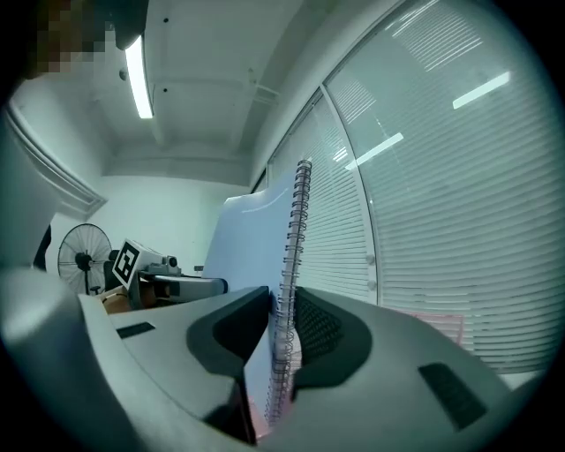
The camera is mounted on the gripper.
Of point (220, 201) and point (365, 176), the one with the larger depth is point (220, 201).
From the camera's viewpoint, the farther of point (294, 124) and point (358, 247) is point (294, 124).
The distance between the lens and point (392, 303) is 34.5 cm.
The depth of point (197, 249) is 172.0 cm.
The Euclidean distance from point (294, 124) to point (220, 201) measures 159.6 cm.
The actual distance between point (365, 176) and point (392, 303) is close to 49.5 cm.
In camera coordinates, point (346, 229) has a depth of 56.6 cm.
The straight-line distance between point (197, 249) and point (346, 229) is 194.7 cm.
